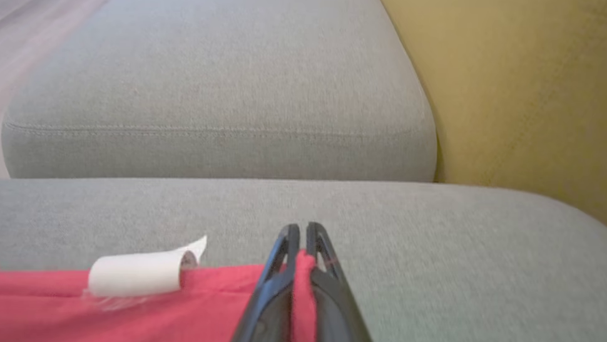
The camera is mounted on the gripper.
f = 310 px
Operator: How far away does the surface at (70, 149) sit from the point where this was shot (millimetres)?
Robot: The surface at (70, 149) sits about 342 mm away.
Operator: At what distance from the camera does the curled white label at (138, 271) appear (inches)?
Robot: About 6.2 in.
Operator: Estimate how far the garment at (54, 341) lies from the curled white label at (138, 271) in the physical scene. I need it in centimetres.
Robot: roughly 4.8 cm
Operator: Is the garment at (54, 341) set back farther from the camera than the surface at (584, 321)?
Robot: no
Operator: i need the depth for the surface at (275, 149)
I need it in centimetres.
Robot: I'd say 35.0 cm.
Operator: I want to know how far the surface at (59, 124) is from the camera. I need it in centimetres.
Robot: Approximately 34.2 cm.
